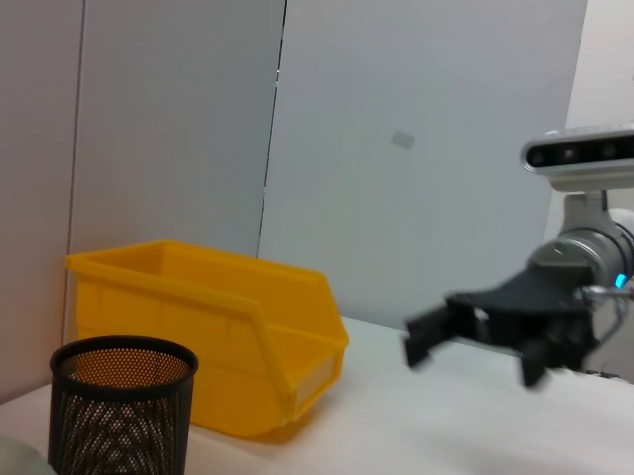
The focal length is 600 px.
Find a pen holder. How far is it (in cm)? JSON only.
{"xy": [120, 401], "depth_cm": 31.6}
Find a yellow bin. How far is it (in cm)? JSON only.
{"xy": [199, 337], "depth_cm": 47.5}
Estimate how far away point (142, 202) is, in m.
0.63
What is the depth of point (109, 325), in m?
0.51
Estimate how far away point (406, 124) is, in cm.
83.3
